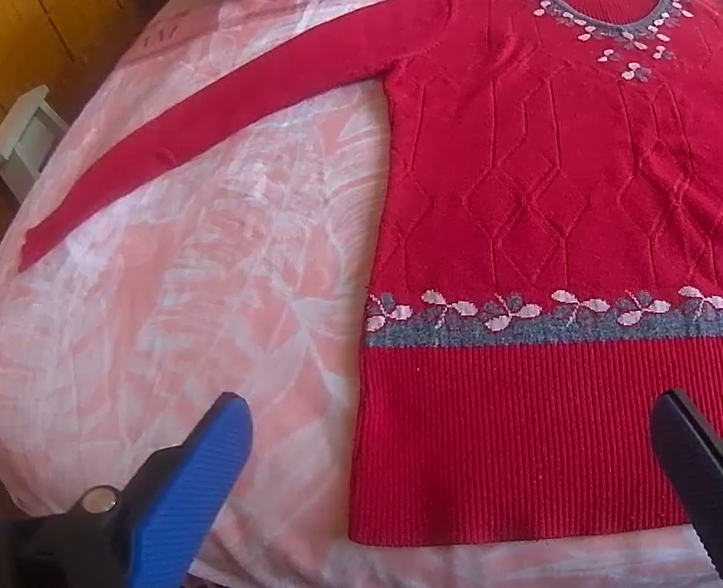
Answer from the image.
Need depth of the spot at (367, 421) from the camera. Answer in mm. 263
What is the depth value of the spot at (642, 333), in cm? 24.5
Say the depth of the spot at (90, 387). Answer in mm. 332
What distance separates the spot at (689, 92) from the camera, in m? 0.320
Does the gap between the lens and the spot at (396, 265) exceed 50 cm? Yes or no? no
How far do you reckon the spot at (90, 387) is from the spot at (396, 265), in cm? 24.8
